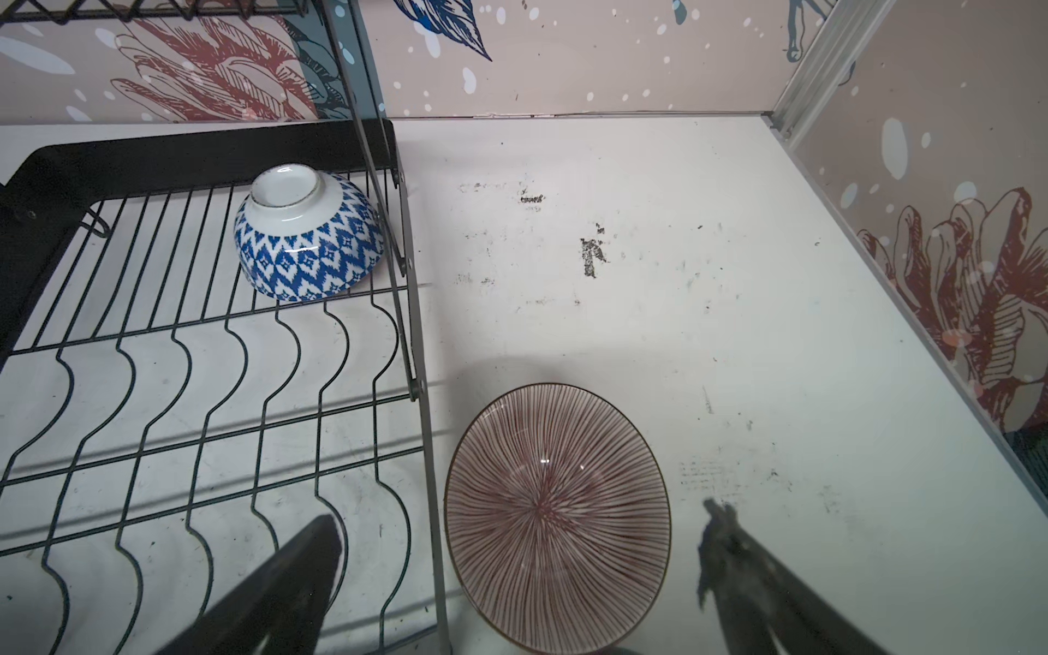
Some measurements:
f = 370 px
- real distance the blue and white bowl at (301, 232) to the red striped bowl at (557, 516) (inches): 9.9
